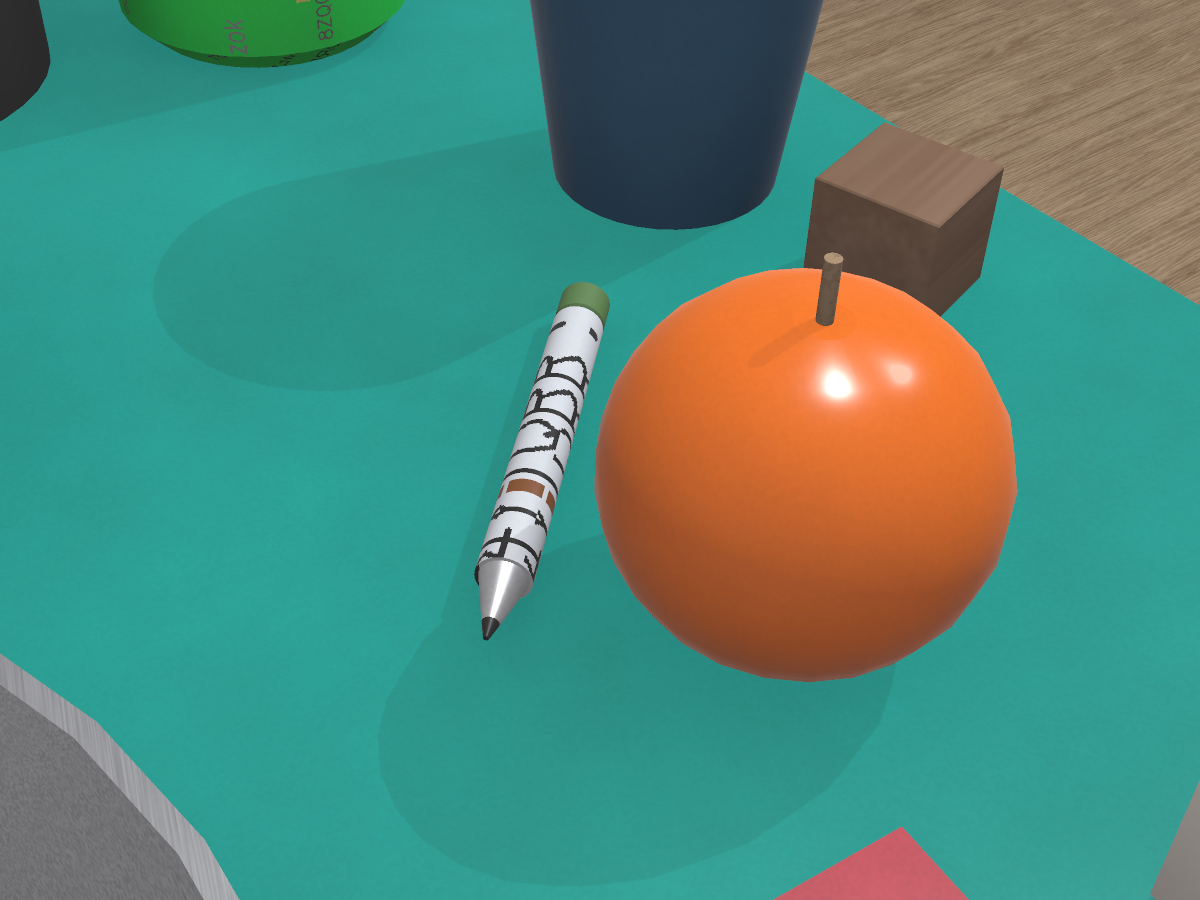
Which is the more distant of the spot at (891,440) and the cube located at (906,215)?
[a] the spot at (891,440)
[b] the cube located at (906,215)
b

I want to know how far the spot at (558,322) is from the camera.
[a] 29.8 cm
[b] 15.3 cm
a

Need to know the nearer one: the spot at (561,469) or the spot at (1142,212).
[a] the spot at (1142,212)
[b] the spot at (561,469)
b

Give me the depth of the pen located at (540,455).
[a] 13.3 cm
[b] 110.8 cm
[c] 27.0 cm
[d] 54.7 cm
c

From this vantage point, how far off is the spot at (142,539)?
[a] 6.8 cm
[b] 52.5 cm
[c] 13.5 cm
[d] 26.6 cm
d

Work out how far the spot at (919,243) is from the camera's viewpoint.
[a] 14.1 cm
[b] 29.8 cm
b

How much distance separates the camera from the spot at (1160,450)?
[a] 60.1 cm
[b] 28.9 cm
[c] 13.9 cm
b

